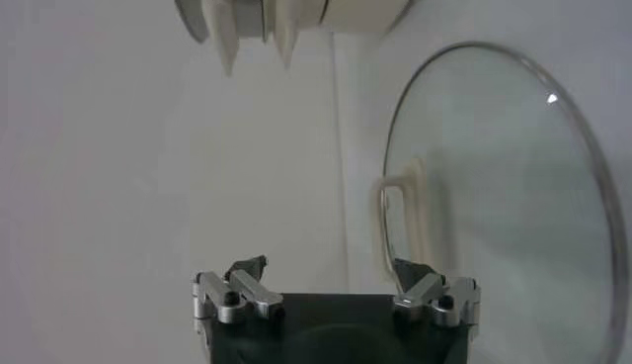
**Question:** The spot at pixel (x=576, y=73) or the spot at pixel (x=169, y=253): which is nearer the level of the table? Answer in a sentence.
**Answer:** It's the spot at pixel (x=576, y=73).

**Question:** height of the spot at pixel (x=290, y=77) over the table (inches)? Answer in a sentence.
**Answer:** It's 3.3 inches up.

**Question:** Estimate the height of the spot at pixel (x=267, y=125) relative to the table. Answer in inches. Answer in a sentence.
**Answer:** It's 5.3 inches up.

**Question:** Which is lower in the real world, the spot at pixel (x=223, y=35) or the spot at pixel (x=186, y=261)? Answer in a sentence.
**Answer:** The spot at pixel (x=223, y=35) is lower.

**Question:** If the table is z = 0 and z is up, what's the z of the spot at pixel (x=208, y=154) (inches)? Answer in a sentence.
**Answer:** Its height is 10.0 inches.

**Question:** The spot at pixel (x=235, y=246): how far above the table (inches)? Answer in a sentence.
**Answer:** Its height is 8.6 inches.

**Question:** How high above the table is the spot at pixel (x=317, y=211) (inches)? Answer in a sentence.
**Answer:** Its height is 2.1 inches.

